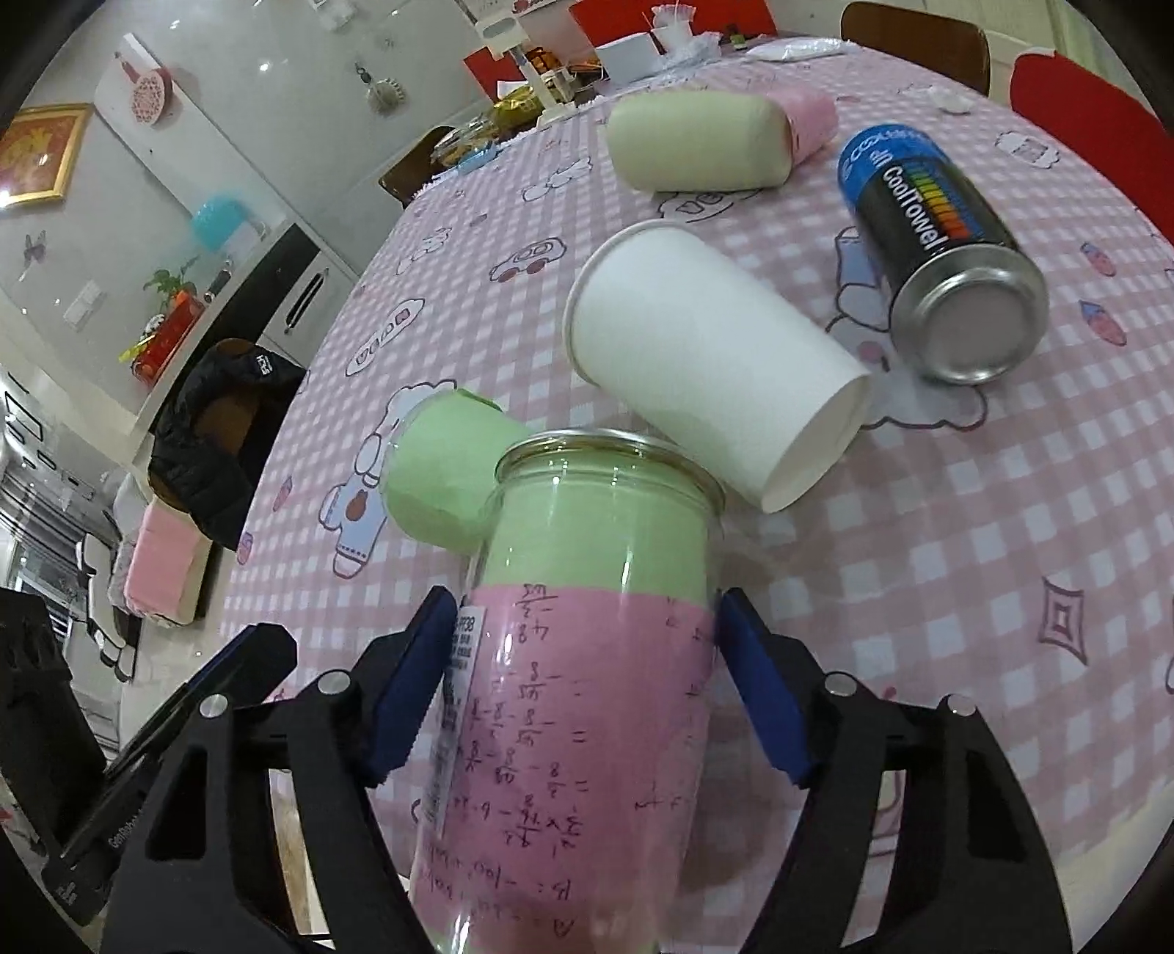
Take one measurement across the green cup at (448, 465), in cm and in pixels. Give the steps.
Physical size ≈ 5.8 cm
Opposite edges: (415, 539), (480, 397)
Size in pixels = √((480 − 415)² + (539 − 397)²) = 156 px
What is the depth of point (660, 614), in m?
0.093
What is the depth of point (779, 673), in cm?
7.7
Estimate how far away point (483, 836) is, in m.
0.067
